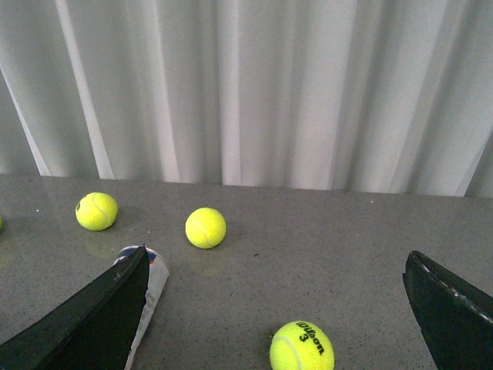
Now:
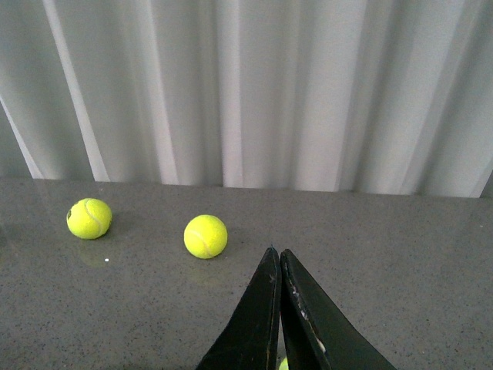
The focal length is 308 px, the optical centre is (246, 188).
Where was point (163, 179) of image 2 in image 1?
[165, 177]
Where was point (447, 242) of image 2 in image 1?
[431, 236]
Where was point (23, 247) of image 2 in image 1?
[34, 237]
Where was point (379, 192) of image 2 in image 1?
[370, 190]
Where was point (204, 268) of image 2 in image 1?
[204, 257]
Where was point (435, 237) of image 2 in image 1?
[421, 231]
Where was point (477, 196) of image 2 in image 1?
[462, 195]
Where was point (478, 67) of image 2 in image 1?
[459, 74]
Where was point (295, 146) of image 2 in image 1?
[290, 146]
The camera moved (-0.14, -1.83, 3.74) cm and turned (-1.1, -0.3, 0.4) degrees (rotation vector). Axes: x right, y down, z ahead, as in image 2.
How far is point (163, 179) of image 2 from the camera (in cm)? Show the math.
Same point in image 1: (165, 177)
Lens distortion: small
Corrected for the turn = (165, 177) rotated by (1.1, 0.3, -0.4) degrees = (167, 172)
Parallax in y = 172 - 179 = -7 px, too small to triangulate
Depth by eye ≈ 70.4 cm
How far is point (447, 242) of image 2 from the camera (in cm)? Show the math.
Same point in image 1: (431, 236)
Lens distortion: small
Corrected for the turn = (431, 236) rotated by (1.1, 0.3, -0.4) degrees = (433, 229)
Parallax in x = 433 - 447 = -14 px
Pixels from centre = 433 - 246 = 187 px
Depth = (focal length · move right - pixels from centre · move ahead) / parallax = (308 · (-0.14) - 187 · 3.74) / (-14) = (-43.12 - 699.38) / (-14) = -742.5 / (-14) = 53.0 cm
